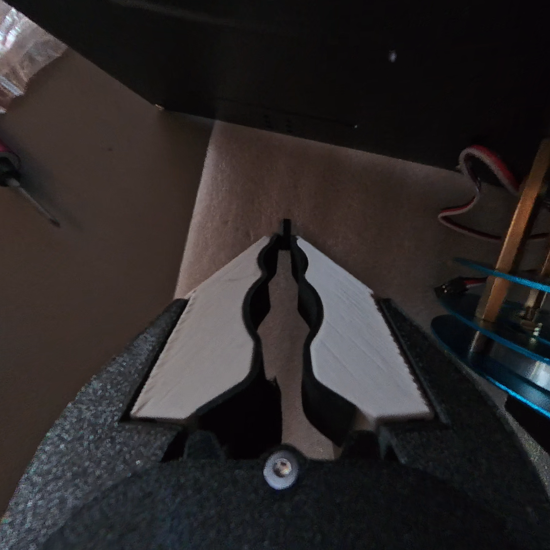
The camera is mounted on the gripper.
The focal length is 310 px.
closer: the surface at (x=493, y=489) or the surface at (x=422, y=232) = The surface at (x=493, y=489).
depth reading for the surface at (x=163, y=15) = 7 cm.
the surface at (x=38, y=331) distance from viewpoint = 16 cm.
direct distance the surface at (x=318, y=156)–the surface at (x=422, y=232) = 7 cm.
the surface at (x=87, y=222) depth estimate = 16 cm.
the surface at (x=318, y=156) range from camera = 16 cm.
